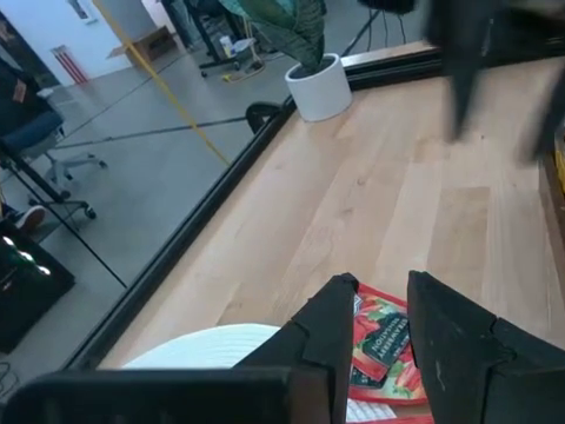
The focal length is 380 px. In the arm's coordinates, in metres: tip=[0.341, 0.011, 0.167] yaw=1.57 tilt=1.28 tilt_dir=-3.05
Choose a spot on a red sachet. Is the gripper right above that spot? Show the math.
Red sachet: pixel (381, 345)
Where the gripper would land: below the image
Error right in the image ≈ -0.027 m
Error up in the image ≈ 0.088 m
Image right, in the arm's axes = (cos(yaw), sin(yaw)) = (cos(1.57), sin(1.57)) = (0.001, 1.000)
Image up, in the arm's axes = (-sin(yaw), cos(yaw)) = (-1.000, 0.001)
Move = error right × image right + error up × image up = -0.027 × (0.001, 1.000) + 0.088 × (-1.000, 0.001) = (-0.088, -0.027) m
Goal = tip + move = (0.341, 0.011) + (-0.088, -0.027) = (0.253, -0.016) m
Length of the move = √((-0.088)² + (-0.027)²) = 0.092 m
Lined up (within 0.02 m)? 0.092 ≥ 0.02, so no
